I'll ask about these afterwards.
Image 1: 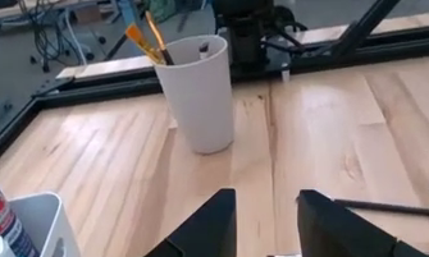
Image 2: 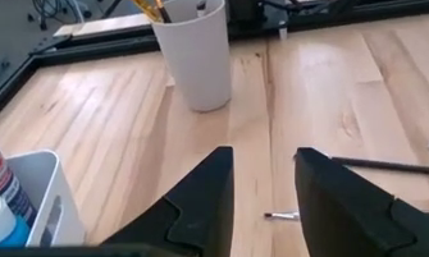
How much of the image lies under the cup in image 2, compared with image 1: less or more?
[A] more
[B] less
[A] more
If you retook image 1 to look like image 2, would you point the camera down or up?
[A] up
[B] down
[B] down
